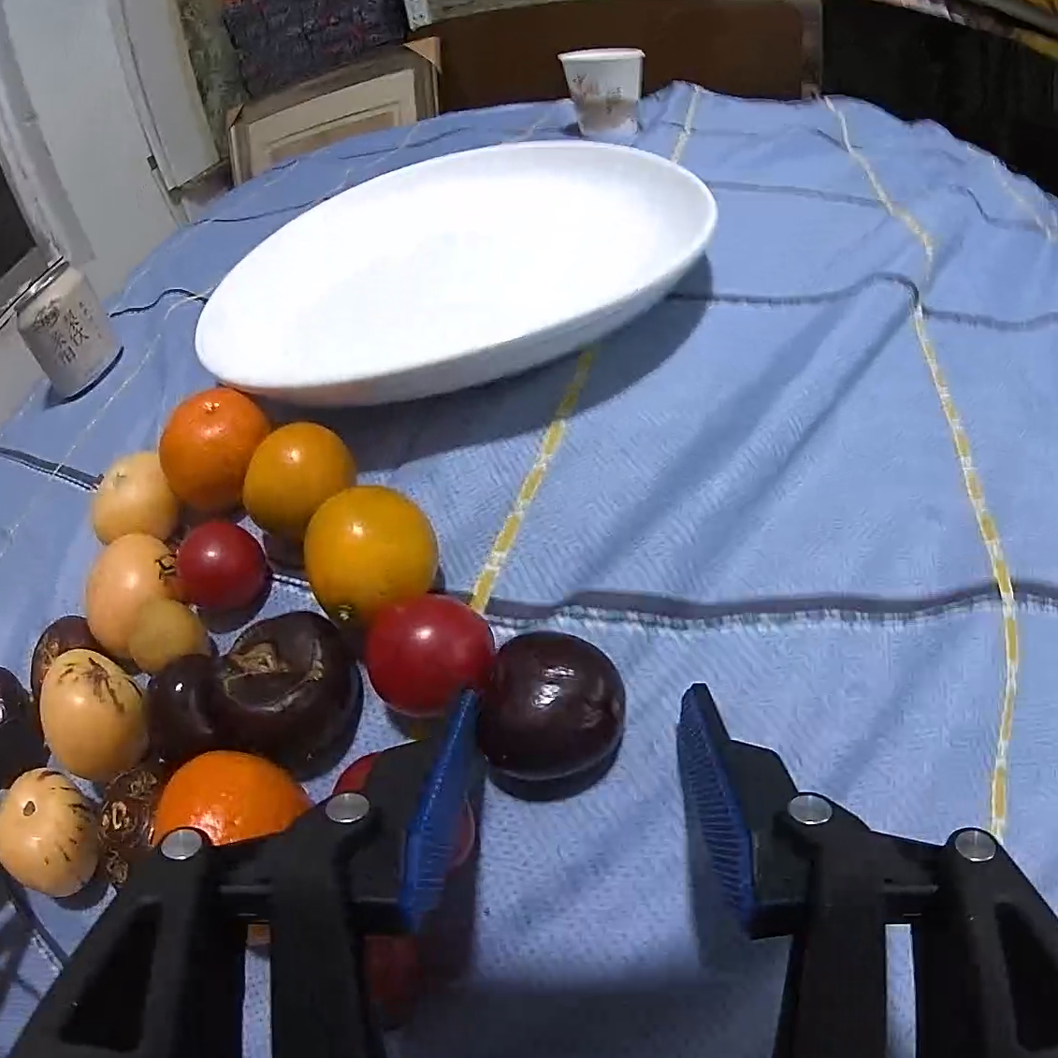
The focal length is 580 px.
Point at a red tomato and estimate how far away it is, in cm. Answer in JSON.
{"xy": [429, 649], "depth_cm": 12.6}
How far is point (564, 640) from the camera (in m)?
0.125
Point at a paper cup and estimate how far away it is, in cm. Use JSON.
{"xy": [601, 75], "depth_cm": 35.9}
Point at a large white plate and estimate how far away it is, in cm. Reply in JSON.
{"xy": [461, 268], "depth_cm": 26.1}
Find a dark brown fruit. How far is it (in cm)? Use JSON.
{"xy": [555, 695], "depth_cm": 11.6}
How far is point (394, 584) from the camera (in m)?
0.137
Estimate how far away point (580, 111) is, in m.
0.401
